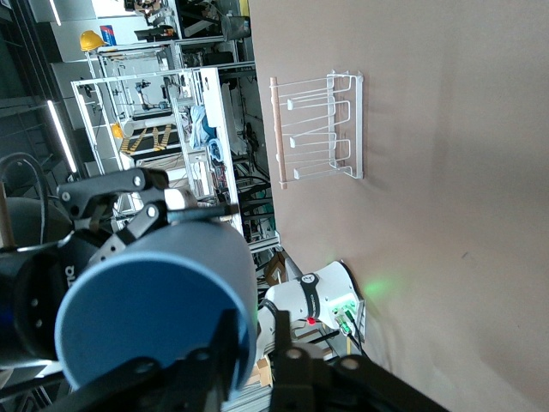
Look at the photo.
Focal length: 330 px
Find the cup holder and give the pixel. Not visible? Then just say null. (321,128)
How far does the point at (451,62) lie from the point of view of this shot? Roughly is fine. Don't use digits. Forty-eight centimetres.
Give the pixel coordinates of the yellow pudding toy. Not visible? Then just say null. null
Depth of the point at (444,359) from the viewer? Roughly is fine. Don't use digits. Sixty-four centimetres.
